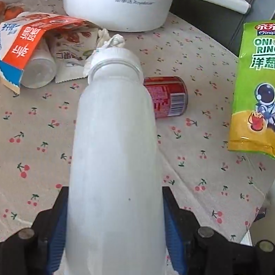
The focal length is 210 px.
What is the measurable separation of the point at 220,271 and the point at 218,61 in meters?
0.40

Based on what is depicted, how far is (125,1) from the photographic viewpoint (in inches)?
11.34

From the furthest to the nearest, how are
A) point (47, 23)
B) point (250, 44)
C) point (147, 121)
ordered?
point (47, 23)
point (250, 44)
point (147, 121)

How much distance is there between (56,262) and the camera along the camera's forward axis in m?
0.07

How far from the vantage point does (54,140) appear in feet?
0.73

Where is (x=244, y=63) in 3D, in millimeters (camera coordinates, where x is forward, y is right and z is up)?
(207, 120, 81)

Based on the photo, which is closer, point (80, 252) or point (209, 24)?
point (80, 252)

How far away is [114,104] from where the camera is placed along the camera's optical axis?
0.365ft

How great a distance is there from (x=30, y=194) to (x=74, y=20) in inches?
8.93

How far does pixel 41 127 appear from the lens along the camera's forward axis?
0.741 feet

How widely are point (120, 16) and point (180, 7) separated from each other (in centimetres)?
42.3

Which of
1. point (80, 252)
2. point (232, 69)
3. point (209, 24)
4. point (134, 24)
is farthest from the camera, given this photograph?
point (209, 24)

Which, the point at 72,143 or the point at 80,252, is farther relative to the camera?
the point at 72,143

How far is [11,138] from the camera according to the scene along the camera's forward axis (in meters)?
0.21

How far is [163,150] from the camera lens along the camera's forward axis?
247 millimetres

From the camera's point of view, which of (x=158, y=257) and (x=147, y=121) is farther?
(x=147, y=121)

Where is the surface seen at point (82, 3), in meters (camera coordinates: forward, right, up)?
(0.299, -0.087, 0.226)

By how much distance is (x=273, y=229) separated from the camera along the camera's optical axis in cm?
39.9

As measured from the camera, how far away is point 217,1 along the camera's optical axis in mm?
388

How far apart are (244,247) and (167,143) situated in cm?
18.5

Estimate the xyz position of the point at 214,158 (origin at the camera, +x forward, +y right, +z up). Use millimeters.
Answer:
(256, 98, -26)

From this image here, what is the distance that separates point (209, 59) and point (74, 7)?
0.27 meters

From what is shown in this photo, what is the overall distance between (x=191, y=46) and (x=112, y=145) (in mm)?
364
